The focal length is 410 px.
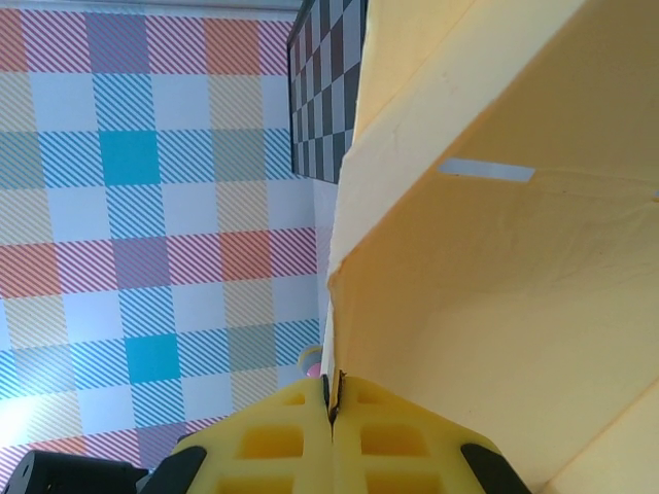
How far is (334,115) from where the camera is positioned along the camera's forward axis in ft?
1.073

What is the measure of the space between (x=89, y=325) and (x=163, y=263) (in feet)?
0.535

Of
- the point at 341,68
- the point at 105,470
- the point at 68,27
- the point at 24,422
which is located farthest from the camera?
the point at 24,422

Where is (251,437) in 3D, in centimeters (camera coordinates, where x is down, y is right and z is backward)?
(3.3, -1.3, -6.9)

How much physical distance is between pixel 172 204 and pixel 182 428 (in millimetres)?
416

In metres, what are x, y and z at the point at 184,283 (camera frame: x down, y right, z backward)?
(0.061, -0.245, -0.706)

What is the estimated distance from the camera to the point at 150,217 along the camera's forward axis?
677 millimetres

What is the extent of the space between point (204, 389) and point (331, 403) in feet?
2.436

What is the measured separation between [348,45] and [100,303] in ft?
2.018

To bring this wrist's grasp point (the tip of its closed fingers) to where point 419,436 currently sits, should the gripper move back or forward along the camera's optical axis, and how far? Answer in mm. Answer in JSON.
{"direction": "back", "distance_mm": 25}

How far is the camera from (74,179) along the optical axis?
0.643 metres

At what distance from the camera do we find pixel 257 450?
0.232ft

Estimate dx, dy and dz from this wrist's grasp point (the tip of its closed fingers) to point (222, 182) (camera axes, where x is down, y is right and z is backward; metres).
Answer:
(-0.148, -0.176, -0.599)

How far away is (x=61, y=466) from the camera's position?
0.225 m

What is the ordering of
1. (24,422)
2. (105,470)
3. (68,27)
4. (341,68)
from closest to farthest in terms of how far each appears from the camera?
1. (105,470)
2. (341,68)
3. (68,27)
4. (24,422)

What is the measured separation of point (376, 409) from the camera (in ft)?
0.243

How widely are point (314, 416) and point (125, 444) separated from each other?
0.821 metres

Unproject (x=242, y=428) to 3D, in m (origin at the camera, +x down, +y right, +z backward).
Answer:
(0.031, -0.014, -0.068)

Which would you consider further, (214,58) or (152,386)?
(152,386)

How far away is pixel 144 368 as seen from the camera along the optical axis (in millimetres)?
716

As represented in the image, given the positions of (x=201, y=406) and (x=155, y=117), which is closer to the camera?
(x=155, y=117)

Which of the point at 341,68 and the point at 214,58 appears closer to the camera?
the point at 341,68

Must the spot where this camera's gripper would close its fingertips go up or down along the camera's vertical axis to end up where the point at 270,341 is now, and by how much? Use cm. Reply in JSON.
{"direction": "down", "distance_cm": 13.8}

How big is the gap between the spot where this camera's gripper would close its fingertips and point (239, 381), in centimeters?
71.5

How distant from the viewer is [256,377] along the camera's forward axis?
2.501 ft

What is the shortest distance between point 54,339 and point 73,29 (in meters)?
0.497

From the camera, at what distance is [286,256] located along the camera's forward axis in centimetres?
73.5
